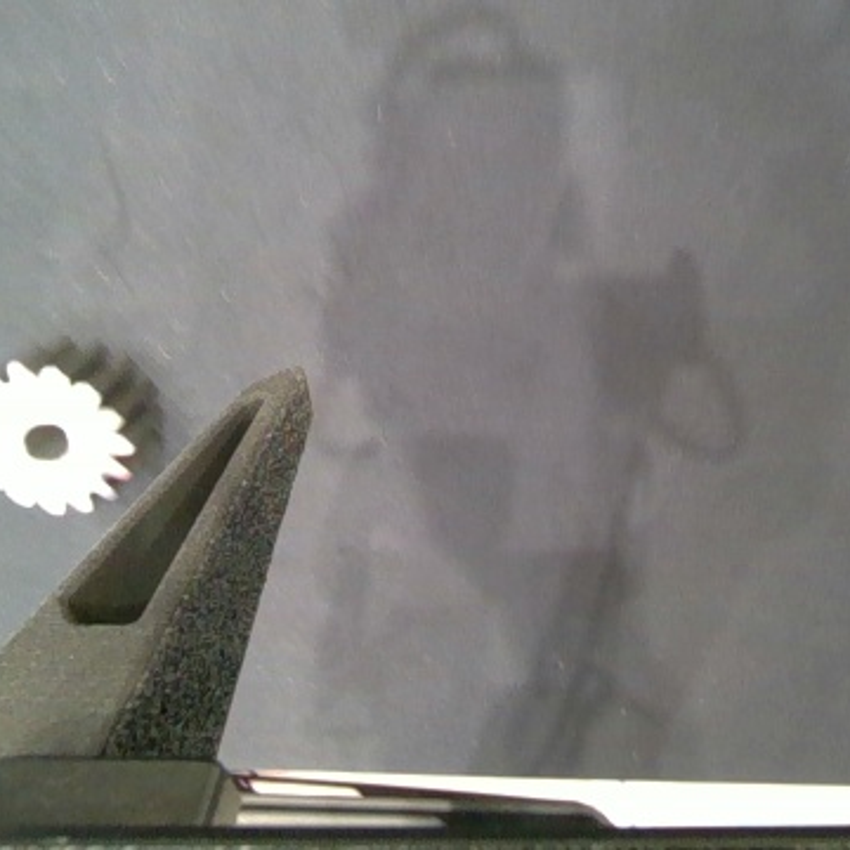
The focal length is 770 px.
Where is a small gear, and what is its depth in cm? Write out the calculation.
Pixel: (57, 428)
Endpoints: (7, 364), (115, 486)
Size in pixels = √((115 - 7)² + (486 - 364)²) = 163 px
Real size ≈ 4.9 cm
Depth = focal length × real size / size in pixels = 770 × 4.9 / 163 = 23.1 cm
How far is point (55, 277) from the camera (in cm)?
24.9
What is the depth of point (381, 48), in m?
0.231
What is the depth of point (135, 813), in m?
0.060
